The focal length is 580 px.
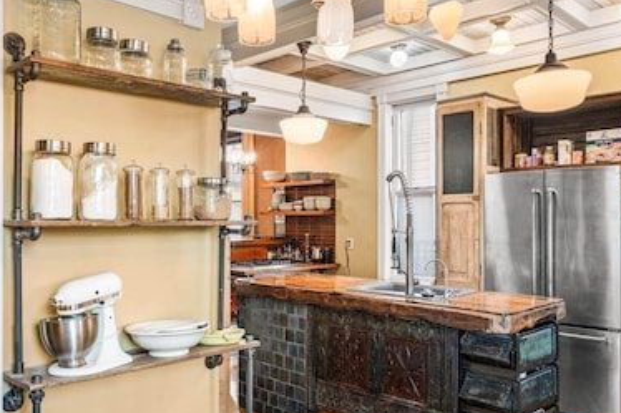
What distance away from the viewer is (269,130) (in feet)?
20.2

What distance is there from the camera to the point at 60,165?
205cm

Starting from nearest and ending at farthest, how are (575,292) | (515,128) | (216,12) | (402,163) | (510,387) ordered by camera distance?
(216,12) < (510,387) < (575,292) < (515,128) < (402,163)

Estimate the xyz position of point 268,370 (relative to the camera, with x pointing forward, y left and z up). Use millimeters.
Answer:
(4002, 301, -1149)

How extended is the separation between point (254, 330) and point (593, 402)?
7.69ft

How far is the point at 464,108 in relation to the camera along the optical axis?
5128mm

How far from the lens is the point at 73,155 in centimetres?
220

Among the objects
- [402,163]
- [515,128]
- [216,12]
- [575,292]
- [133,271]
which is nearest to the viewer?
[216,12]

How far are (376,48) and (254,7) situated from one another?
11.0 ft

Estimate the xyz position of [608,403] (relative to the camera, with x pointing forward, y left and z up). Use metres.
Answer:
(4.13, -1.96, -1.33)

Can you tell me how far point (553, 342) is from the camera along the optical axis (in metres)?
3.35

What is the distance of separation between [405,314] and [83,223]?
74.4 inches

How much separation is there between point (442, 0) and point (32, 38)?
212cm

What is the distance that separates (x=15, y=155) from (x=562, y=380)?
12.9ft

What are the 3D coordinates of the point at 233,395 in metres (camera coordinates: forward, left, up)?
(3.17, 0.43, -1.06)

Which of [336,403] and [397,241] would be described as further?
[397,241]

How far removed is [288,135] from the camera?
5.07 meters

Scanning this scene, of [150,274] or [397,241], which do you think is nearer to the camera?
[150,274]

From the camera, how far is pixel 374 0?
3.34m

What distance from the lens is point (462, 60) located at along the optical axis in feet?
18.8

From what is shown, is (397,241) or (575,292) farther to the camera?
(397,241)

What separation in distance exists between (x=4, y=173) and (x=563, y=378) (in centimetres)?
394

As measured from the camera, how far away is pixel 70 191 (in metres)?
2.06
